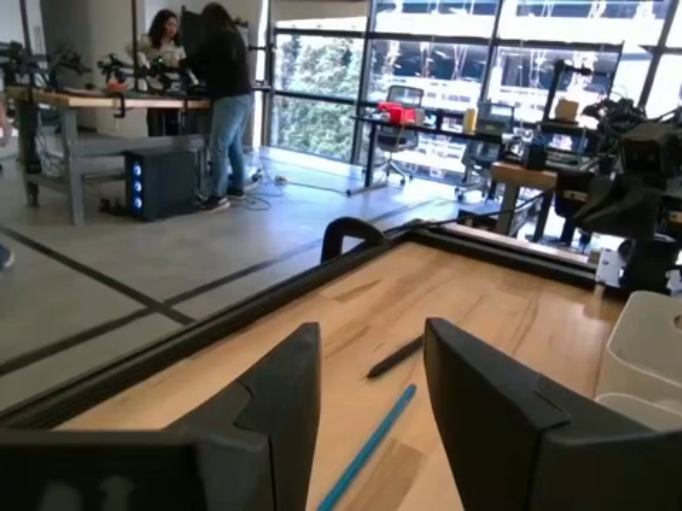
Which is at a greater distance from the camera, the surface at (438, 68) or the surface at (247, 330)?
the surface at (438, 68)
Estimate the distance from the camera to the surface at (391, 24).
4.59 m
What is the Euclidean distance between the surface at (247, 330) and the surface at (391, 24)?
4.79 m
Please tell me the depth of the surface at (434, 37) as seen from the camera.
4.46 m
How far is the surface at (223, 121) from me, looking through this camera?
3.65 m
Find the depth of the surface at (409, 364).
0.45 m
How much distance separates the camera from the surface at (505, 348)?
0.50 m
